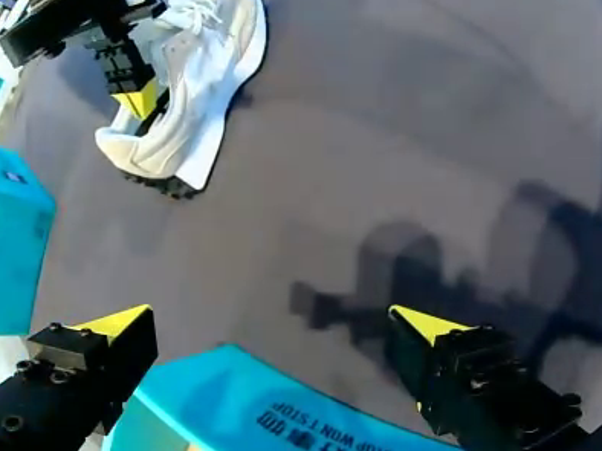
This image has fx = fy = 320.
I want to know how far the surface at (278,155) is from the surface at (12,263). Tell me briefly.
Roughly 501 millimeters.
I want to know how far the surface at (343,266) is from the surface at (370,401). Tell me briefly.
Roughly 128 millimeters.
I want to know how far the surface at (207,421) is from the surface at (509,164). Tell me briefly.
Roughly 306 millimeters.
Between the surface at (12,263) and the surface at (370,401), what's closest to the camera? Tell me briefly.
The surface at (370,401), by the look of it.
